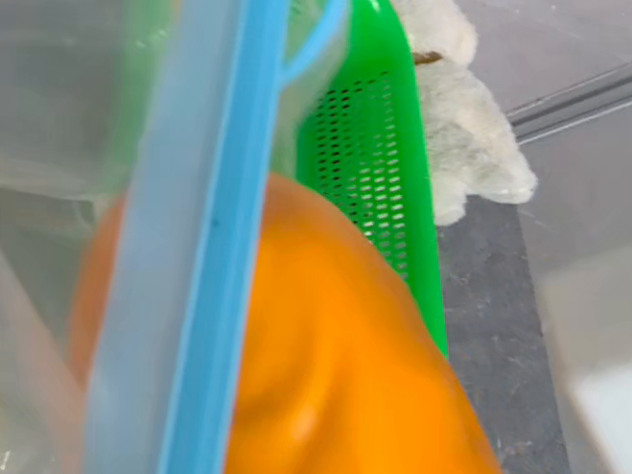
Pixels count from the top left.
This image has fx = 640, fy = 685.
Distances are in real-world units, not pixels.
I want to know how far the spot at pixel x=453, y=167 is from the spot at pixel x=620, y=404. 50.0 cm
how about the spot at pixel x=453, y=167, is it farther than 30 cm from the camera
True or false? true
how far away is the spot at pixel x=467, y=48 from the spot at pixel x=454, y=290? 22.9 cm
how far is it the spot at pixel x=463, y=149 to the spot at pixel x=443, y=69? 7.8 cm
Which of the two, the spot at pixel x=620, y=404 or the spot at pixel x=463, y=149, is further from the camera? the spot at pixel x=463, y=149
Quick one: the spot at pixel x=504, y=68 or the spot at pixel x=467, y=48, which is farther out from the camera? the spot at pixel x=504, y=68
